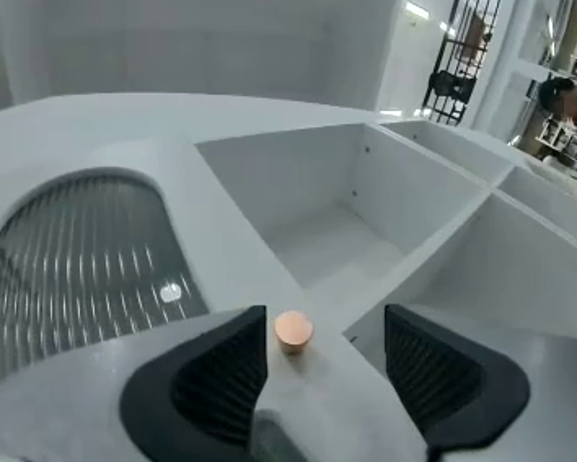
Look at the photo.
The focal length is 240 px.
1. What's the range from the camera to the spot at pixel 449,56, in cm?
309.4 cm
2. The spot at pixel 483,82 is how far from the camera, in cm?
269.2 cm
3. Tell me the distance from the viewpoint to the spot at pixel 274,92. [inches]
169.5 in
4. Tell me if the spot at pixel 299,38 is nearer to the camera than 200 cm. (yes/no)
No
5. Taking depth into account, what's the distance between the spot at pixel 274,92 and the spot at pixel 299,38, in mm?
1137 mm
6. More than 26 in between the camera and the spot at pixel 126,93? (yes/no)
Yes
